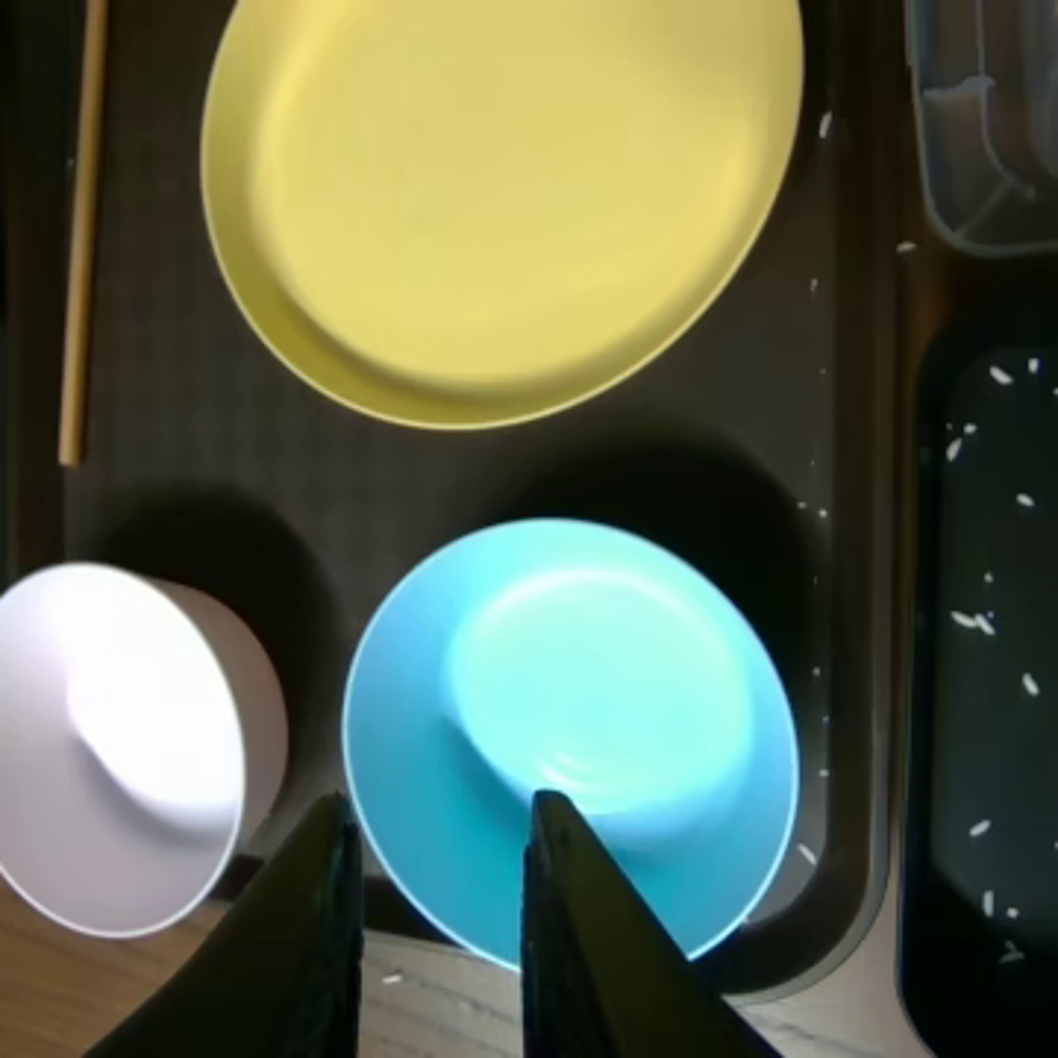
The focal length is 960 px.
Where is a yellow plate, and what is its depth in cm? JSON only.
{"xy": [492, 163], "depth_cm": 29.5}
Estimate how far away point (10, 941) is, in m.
0.385
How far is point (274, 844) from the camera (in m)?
0.333
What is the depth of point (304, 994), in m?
0.071
